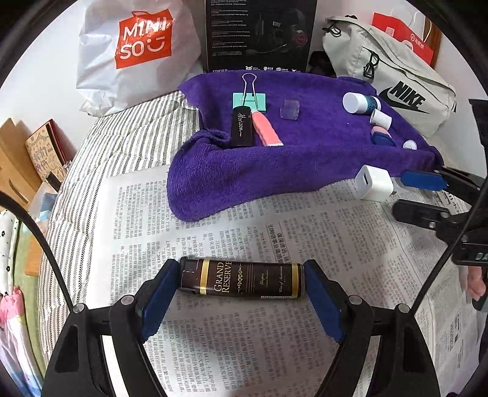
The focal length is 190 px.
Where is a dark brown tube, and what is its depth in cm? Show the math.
Position in the image: (238, 279)
Opposite edges: (240, 297), (243, 261)
Apparent size = √((243 − 240)² + (297 − 261)²) = 36 px
True size ≈ 2.2 cm
Depth = focal length × true size ÷ apparent size = 190 × 2.2 ÷ 36 = 11.6 cm
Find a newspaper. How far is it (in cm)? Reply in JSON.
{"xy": [212, 345], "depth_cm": 9.2}
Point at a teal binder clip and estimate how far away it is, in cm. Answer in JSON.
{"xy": [255, 101], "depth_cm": 20.6}
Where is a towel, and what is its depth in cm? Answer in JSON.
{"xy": [326, 148], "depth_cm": 13.1}
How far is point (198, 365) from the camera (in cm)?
8.3
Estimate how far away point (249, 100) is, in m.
0.205
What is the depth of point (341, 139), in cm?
19.2
